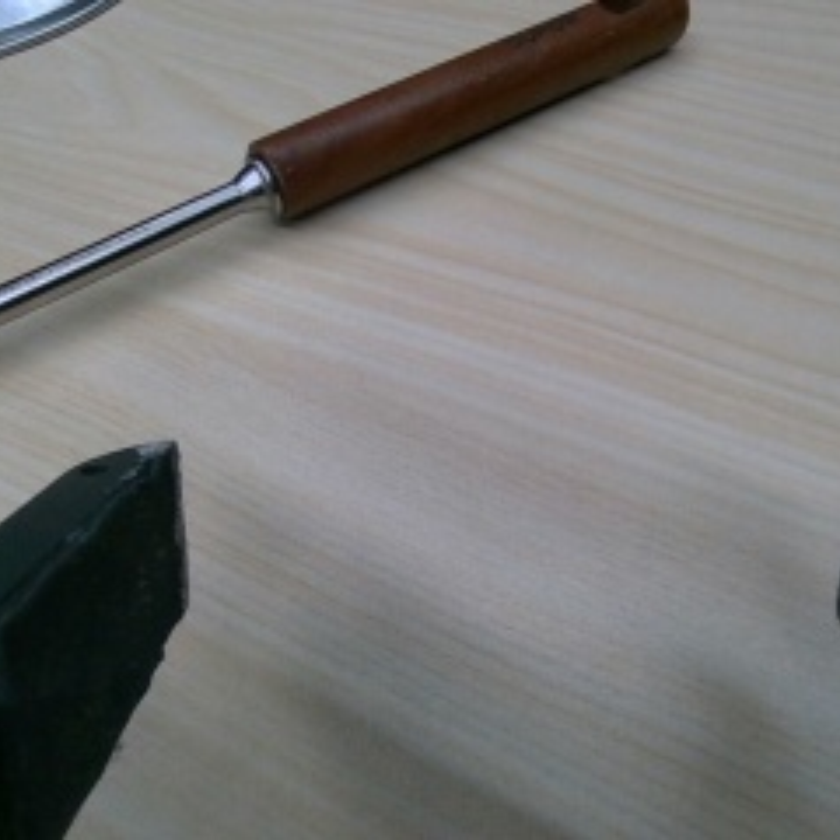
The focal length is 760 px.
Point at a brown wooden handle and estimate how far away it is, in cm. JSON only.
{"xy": [407, 120], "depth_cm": 17.0}
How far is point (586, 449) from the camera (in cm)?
13.5
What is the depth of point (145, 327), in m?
0.154
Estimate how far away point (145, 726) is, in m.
0.110
